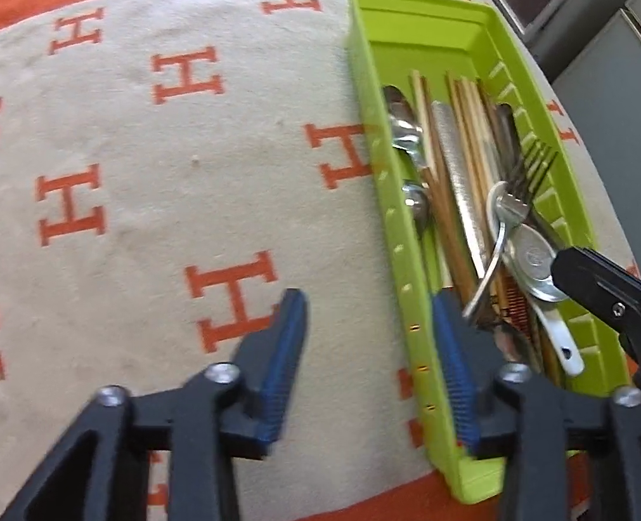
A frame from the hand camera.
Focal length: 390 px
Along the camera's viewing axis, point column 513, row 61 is 220 mm out.
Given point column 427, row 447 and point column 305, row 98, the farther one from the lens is point column 305, row 98.
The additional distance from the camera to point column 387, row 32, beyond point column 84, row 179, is 44 mm.
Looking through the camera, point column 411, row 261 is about 175 mm away.
